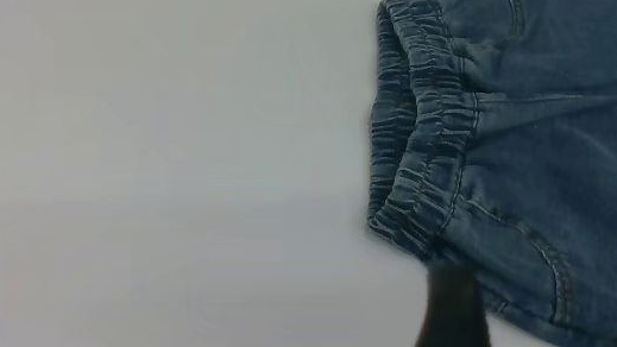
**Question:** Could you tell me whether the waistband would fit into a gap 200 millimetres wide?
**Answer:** Yes

